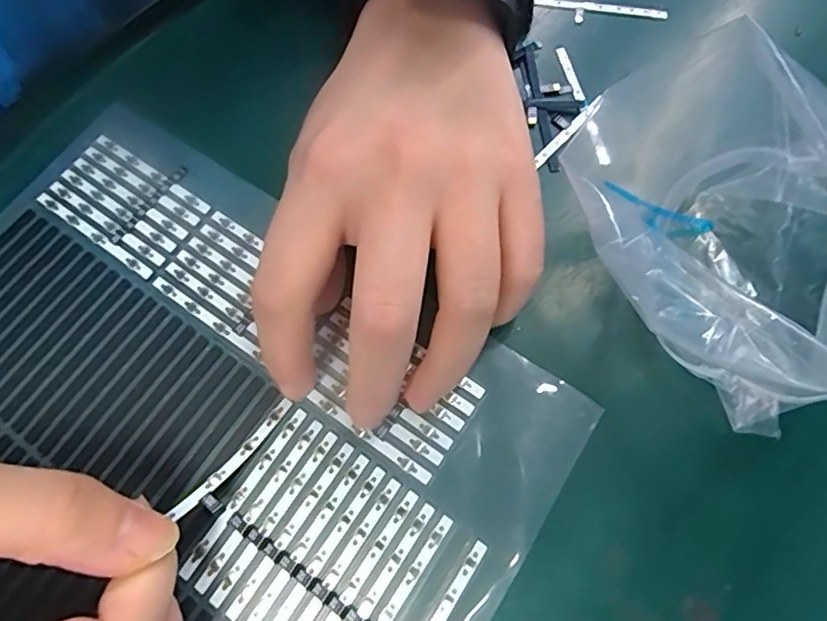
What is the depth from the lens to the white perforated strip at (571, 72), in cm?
24.1
